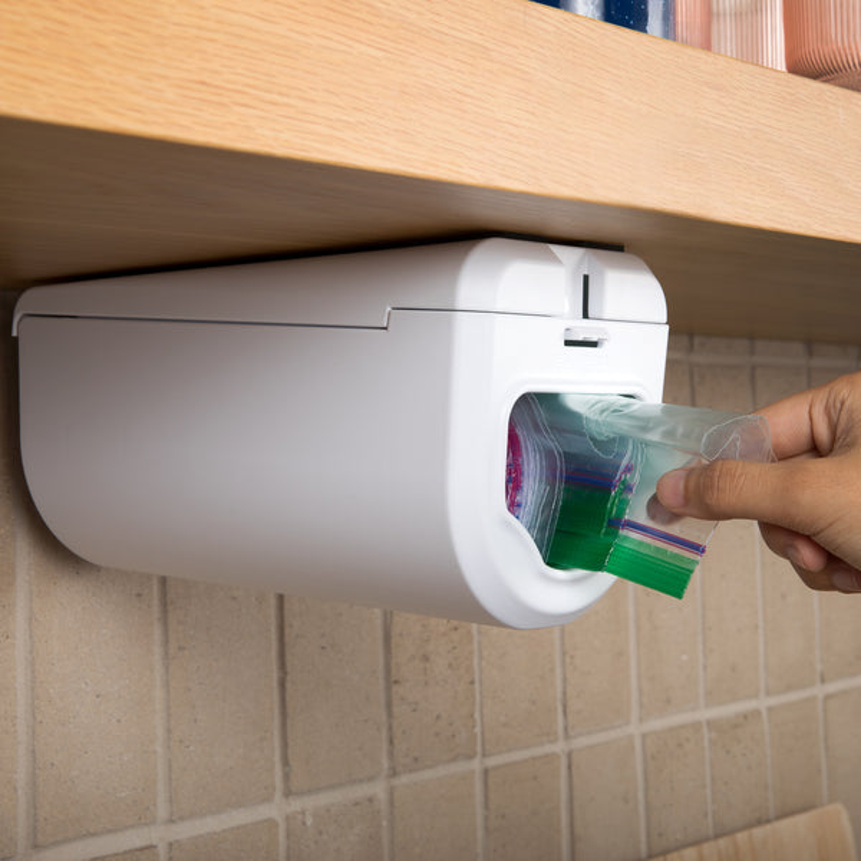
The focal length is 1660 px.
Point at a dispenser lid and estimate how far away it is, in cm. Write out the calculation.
Position in the image: (375, 290)
Opposite edges: (19, 302), (650, 279)
Span in the image = √((650 − 19)² + (302 − 279)²) = 631 px
Real span ≈ 27.9 cm
Depth = focal length × real span / span in the image = 1660 × 27.9 / 631 = 73.4 cm
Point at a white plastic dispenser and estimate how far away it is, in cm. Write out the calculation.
Position in the image: (325, 416)
Opposite edges: (26, 439), (657, 393)
Span in the image = √((657 − 26)² + (439 − 393)²) = 633 px
Real span ≈ 28.1 cm
Depth = focal length × real span / span in the image = 1660 × 28.1 / 633 = 73.7 cm
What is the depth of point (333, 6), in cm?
55.6
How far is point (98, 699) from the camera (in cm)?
98.0
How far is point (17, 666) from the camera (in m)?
0.944
